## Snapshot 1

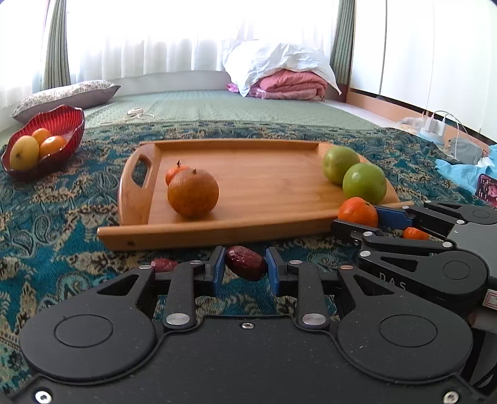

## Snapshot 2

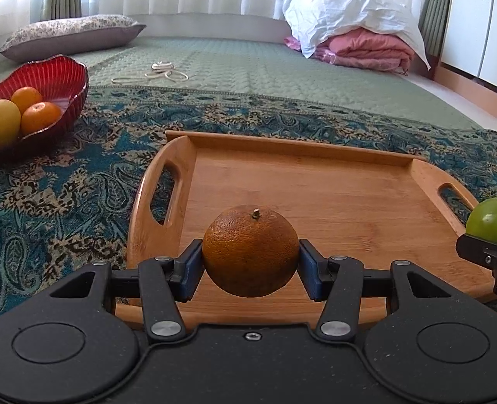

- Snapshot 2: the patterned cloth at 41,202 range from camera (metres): 0.246
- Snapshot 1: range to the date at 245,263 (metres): 0.131
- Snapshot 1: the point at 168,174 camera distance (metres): 0.270
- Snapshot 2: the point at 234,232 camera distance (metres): 0.127
